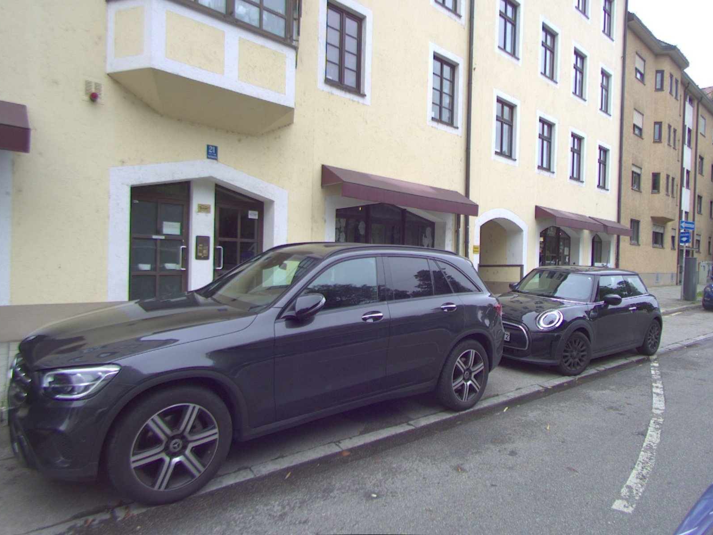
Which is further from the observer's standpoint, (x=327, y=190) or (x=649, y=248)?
(x=649, y=248)

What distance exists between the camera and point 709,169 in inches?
1251

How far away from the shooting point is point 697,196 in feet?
98.4

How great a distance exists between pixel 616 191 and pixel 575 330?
59.3ft

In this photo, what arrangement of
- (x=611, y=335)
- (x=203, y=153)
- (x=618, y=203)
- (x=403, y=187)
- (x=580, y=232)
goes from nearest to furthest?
(x=611, y=335), (x=203, y=153), (x=403, y=187), (x=580, y=232), (x=618, y=203)

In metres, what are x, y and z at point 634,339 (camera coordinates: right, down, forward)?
(4.40, 1.09, 6.84)

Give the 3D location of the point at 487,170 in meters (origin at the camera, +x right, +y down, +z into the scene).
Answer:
(4.16, -2.98, 13.88)

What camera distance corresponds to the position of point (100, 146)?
23.3ft

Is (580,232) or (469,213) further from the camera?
(580,232)

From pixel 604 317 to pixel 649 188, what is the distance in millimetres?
21910

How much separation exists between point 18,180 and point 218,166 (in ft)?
9.74

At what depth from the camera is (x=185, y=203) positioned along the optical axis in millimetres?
8323

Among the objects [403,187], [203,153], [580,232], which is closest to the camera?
[203,153]

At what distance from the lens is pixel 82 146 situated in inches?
272

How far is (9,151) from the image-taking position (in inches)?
247

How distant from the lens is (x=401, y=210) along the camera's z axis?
1255 cm

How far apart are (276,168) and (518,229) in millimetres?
9929

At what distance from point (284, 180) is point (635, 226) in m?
22.5

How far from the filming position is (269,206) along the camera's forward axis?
30.3ft

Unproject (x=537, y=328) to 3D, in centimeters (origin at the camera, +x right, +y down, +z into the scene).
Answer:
(239, 78, 577)

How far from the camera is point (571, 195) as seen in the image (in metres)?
17.6

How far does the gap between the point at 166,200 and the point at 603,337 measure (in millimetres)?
7566

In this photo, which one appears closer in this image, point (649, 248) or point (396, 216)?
point (396, 216)
